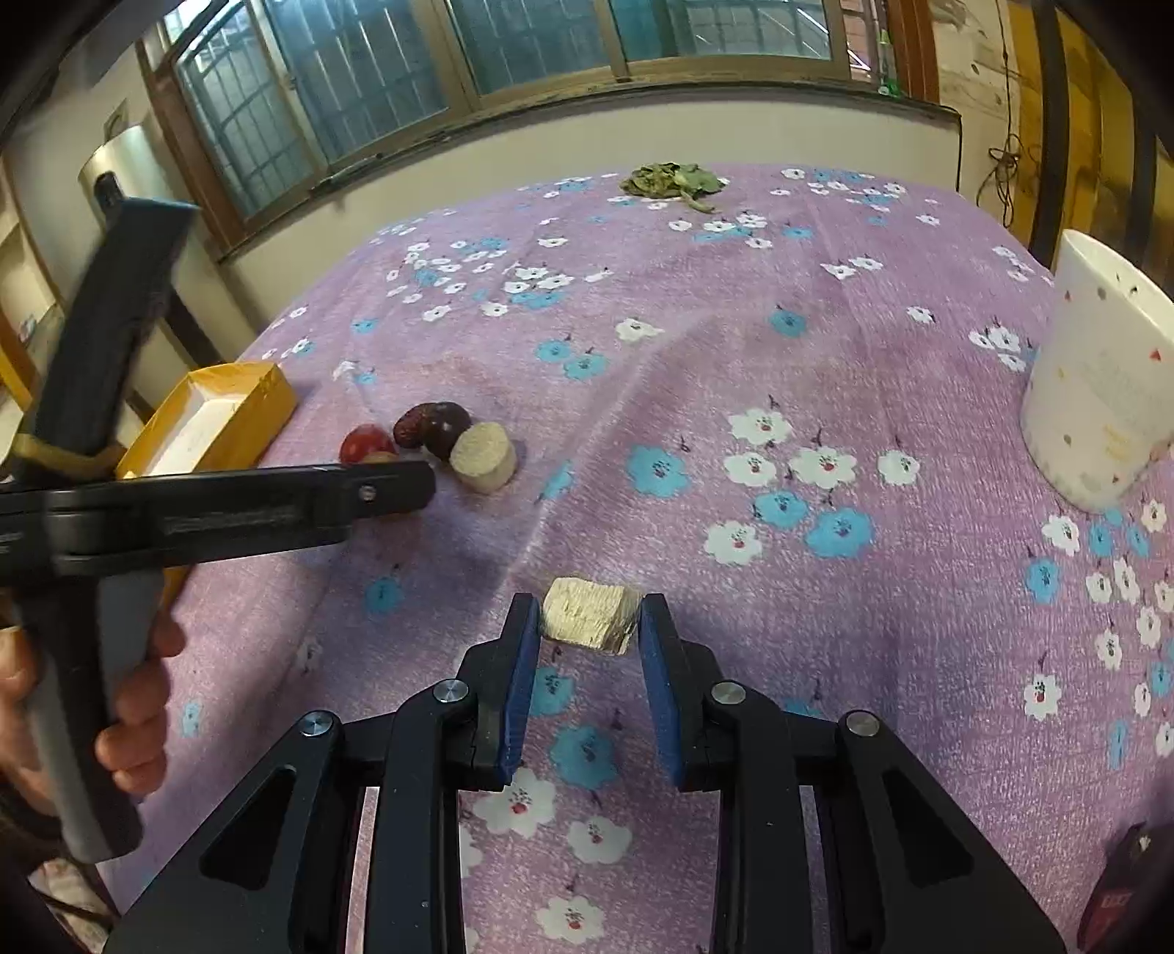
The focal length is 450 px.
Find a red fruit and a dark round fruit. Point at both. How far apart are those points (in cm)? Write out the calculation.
Red fruit: pixel (368, 439), depth ~ 20.2 cm
Dark round fruit: pixel (446, 419), depth ~ 20.1 cm
Gap across the image ~ 4.2 cm
Depth gap = 20.2 - 20.1 = 0.1 cm
Total distance = sqrt(gap across the image**2 + depth gap**2) = sqrt(4.2**2 + 0.1**2) = 4.2 cm
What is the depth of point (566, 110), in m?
0.85
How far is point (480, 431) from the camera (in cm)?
19.4
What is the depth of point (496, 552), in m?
0.17
